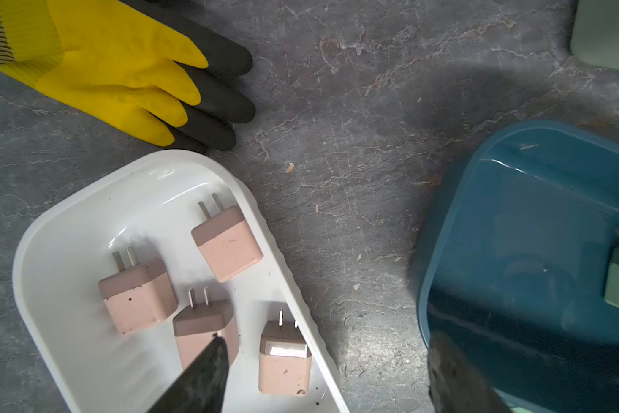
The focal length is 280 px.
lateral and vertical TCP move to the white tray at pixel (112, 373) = 6 inches to the left, 5 inches down
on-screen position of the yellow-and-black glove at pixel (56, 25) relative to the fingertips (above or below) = Above
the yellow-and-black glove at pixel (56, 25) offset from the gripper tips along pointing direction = 7 inches
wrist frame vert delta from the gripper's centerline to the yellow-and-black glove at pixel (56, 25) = 4 inches up
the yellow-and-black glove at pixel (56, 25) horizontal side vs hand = Left
